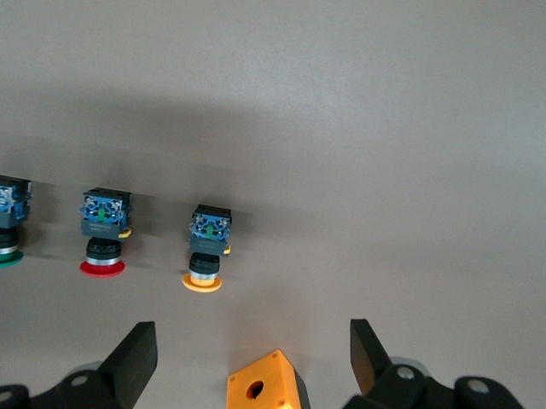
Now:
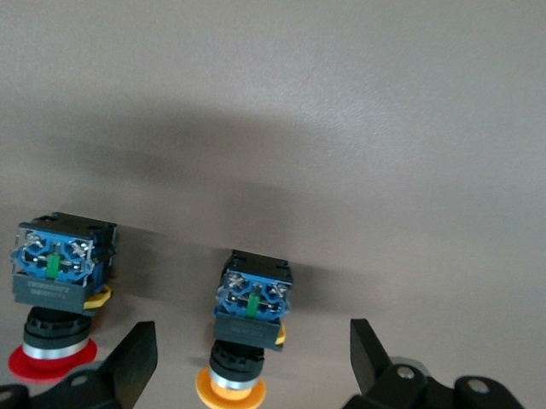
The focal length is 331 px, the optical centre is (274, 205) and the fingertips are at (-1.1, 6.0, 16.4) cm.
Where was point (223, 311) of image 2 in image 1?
[194, 236]
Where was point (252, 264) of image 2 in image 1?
[208, 210]
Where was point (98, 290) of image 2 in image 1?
[124, 228]
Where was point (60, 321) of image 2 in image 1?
[106, 245]
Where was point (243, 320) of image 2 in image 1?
[205, 240]
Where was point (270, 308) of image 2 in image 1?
[219, 233]
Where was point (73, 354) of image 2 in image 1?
[113, 264]
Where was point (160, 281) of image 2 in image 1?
[159, 225]
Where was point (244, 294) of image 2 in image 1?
[204, 226]
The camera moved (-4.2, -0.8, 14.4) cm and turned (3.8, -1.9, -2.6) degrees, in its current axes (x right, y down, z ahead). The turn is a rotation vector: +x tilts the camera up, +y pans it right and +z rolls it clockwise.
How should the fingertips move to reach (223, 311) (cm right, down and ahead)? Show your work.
Match in image 1: (194, 236)
Lens distortion: small
Corrected for the turn = (194, 236) rotated by (-3.8, 1.9, 2.6) degrees = (203, 255)
Shift in y = 255 - 311 = -56 px
Pixels from centre = 255 - 205 = 50 px
Depth = (focal length * move down - pixels from centre * move ahead) / shift = (331 * (-0.8) - 50 * 14.4) / (-56) = (-264.8 - 720) / (-56) = -984.8 / (-56) = 17.6 cm
Right of the camera = (x - centre x) * depth / focal length = (223 - 274) * 17.6 / 331 = -2.7 cm
Down from the camera = (y - centre y) * depth / focal length = (311 - 205) * 17.6 / 331 = 5.6 cm
From the fingertips = (right, down, depth) - fingertips = (-2.7, 5.6, 17.6) - (-1.1, 6.0, 16.4) = (-1.6, -0.4, 1.2) cm
Between the fingers? maybe
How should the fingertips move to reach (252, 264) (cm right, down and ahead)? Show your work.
Match in image 1: (208, 210)
Lens distortion: small
Corrected for the turn = (208, 210) rotated by (-3.8, 1.9, 2.6) degrees = (219, 229)
Shift in y = 229 - 264 = -35 px
Pixels from centre = 229 - 205 = 24 px
Depth = (focal length * move down - pixels from centre * move ahead) / shift = (331 * (-0.8) - 24 * 14.4) / (-35) = (-264.8 - 345.6) / (-35) = -610.4 / (-35) = 17.4 cm
Right of the camera = (x - centre x) * depth / focal length = (252 - 274) * 17.4 / 331 = -1.2 cm
Down from the camera = (y - centre y) * depth / focal length = (264 - 205) * 17.4 / 331 = 3.1 cm
From the fingertips = (right, down, depth) - fingertips = (-1.2, 3.1, 17.4) - (-1.1, 6.0, 16.4) = (-0.1, -2.9, 1.0) cm
Between the fingers? no
